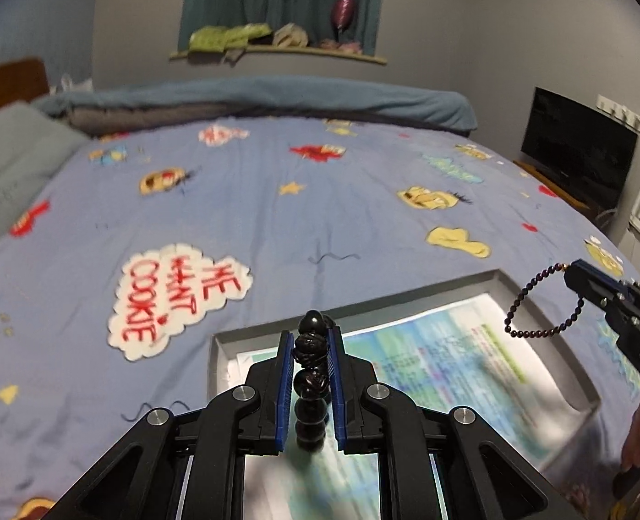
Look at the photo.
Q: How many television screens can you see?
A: Just one
Q: The blue cartoon-print bedsheet at pixel <266, 204> is how far from the camera?
A: approximately 40.7 cm
Q: Is point <156, 413> or is the grey tray at pixel <448, 283> the farther one from the camera?
A: the grey tray at pixel <448, 283>
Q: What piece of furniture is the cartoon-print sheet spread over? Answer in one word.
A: Bed
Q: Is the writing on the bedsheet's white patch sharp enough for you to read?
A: Yes, the red lettering on the white patch is clear enough to read.
